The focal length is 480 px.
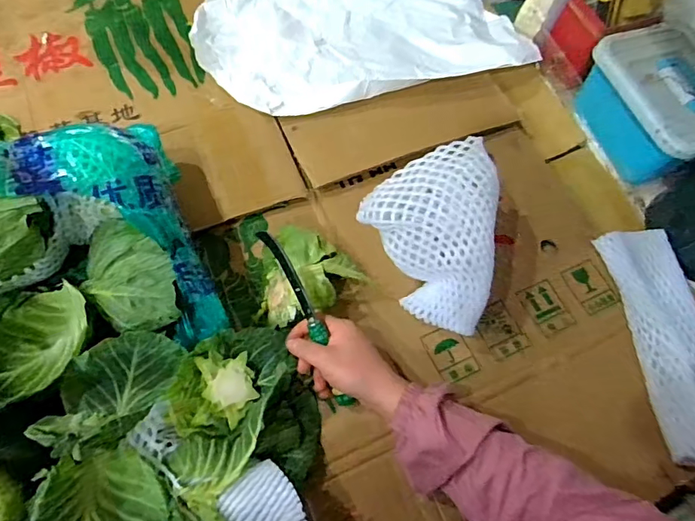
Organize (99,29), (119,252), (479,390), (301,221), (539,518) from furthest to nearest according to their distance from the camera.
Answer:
(99,29), (301,221), (479,390), (119,252), (539,518)

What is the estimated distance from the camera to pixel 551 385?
57.2 centimetres

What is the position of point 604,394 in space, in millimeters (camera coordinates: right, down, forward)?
(294, 154, 570)

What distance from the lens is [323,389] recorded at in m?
0.506

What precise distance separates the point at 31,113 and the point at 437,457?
26.49 inches

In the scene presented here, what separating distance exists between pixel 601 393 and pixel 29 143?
69.1cm

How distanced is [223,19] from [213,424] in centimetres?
58.5

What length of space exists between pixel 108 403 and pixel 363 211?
13.38 inches

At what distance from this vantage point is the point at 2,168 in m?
0.456

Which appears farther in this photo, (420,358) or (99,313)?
(420,358)

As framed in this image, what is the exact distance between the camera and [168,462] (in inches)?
17.44

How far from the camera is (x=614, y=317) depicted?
0.604 m

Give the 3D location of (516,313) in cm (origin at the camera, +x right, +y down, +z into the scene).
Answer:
(20.8, 6.5, 60.4)

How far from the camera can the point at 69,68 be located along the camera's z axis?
26.27 inches

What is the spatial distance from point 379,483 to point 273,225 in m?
0.327

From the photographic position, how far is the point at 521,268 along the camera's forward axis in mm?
631

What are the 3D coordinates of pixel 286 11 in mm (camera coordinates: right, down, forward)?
(-96, -388, 734)

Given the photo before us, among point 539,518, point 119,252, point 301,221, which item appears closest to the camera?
point 539,518

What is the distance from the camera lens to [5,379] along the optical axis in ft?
1.578

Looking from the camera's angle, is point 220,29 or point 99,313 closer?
point 99,313

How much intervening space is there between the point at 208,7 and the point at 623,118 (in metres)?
0.615

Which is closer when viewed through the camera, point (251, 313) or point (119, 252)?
point (119, 252)

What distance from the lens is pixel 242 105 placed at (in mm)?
654
